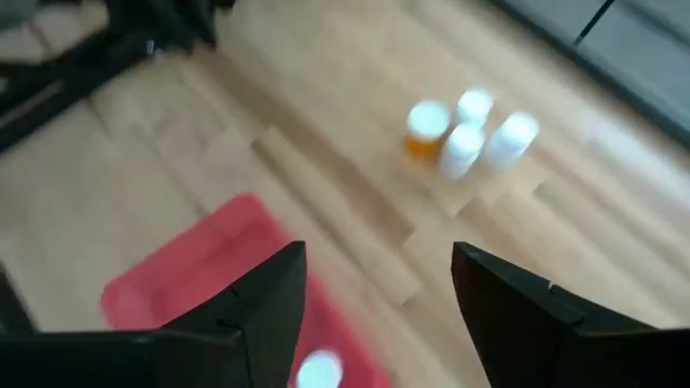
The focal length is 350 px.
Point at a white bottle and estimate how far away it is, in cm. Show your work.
Position in the image: (513, 136)
Opposite edges: (498, 128), (523, 151)
Span in pixels = √((523 − 498)² + (151 − 128)²) = 34 px
Physical span ≈ 3.9 cm
Distance from the camera = focal length × physical span / span in pixels = 350 × 3.9 / 34 = 40.1 cm
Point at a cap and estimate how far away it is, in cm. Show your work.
Position in the image: (429, 113)
Opposite edges: (408, 119), (450, 119)
Span in pixels = 450 − 408 = 42 px
Physical span ≈ 4.7 cm
Distance from the camera = focal length × physical span / span in pixels = 350 × 4.7 / 42 = 39.2 cm
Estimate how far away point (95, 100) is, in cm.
50.0
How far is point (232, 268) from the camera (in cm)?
41.6
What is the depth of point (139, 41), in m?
0.505
